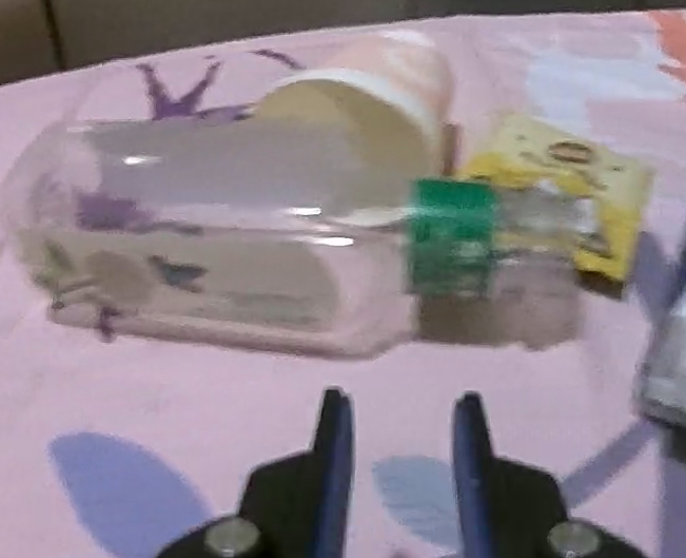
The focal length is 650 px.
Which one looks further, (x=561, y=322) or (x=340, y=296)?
(x=561, y=322)

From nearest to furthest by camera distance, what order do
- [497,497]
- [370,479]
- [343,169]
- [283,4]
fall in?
[497,497], [370,479], [343,169], [283,4]

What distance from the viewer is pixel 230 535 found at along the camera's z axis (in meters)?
0.081

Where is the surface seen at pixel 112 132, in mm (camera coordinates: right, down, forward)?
(-86, -53, 225)

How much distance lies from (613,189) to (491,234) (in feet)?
0.364

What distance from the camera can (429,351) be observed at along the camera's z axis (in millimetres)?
223

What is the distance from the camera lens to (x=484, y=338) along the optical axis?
22.5cm

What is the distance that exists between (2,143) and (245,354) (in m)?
0.231

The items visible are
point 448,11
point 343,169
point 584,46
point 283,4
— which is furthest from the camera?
point 448,11

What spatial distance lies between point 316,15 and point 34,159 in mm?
482

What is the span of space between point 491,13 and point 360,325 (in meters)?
0.612

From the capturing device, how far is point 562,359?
216 mm

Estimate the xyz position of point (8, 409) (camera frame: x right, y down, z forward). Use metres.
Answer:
(-0.124, 0.048, 0.214)

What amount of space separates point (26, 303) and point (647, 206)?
273 mm

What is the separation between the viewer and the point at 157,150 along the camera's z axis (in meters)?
0.216

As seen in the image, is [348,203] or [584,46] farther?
[584,46]

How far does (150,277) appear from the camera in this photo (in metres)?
0.210

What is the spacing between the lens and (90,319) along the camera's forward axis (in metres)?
0.243

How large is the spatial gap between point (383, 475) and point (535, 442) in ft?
0.161

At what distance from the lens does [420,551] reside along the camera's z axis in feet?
0.571

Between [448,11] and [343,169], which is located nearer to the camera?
[343,169]

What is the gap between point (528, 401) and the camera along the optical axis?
0.205 m

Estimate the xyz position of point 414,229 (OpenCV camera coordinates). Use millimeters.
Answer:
(22, -15, 198)
